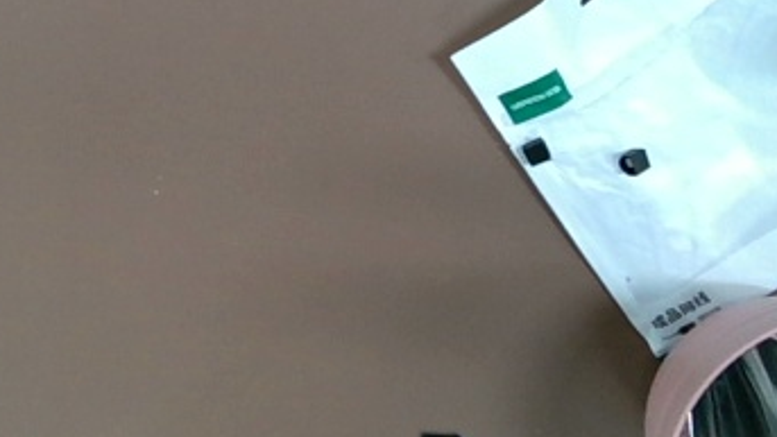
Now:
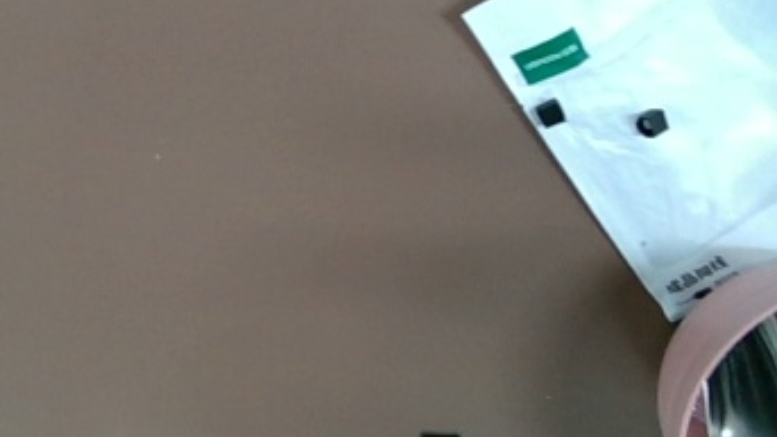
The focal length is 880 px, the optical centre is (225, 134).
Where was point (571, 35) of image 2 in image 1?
[555, 76]
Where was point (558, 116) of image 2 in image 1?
[544, 155]
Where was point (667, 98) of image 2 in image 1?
[648, 138]
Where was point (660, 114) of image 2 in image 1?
[642, 153]
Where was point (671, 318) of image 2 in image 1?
[657, 352]
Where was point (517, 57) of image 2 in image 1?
[503, 98]
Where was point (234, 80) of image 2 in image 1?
[231, 118]
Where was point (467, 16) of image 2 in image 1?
[455, 58]
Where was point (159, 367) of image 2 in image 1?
[156, 400]
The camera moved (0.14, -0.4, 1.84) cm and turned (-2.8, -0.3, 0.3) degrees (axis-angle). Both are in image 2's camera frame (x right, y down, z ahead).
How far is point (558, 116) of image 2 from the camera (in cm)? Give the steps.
Same point in image 1: (544, 155)
Lens distortion: small
Corrected for the turn = (544, 155) rotated by (2.8, 0.3, -0.3) degrees = (549, 110)
Parallax in x = 549 - 558 = -9 px, too small to triangulate
Estimated depth ≈ 55.0 cm
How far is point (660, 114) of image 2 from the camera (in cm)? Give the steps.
Same point in image 1: (642, 153)
Lens distortion: small
Corrected for the turn = (642, 153) rotated by (2.8, 0.3, -0.3) degrees = (648, 108)
Parallax in x = 648 - 660 = -12 px
Pixels from centre = 648 - 225 = 423 px
Depth = (focal length * move right - pixels from centre * move ahead) / parallax = (880 * 0.14 - 423 * 1.84) / (-12) = (123.2 - 778.32) / (-12) = -655.12 / (-12) = 54.6 cm
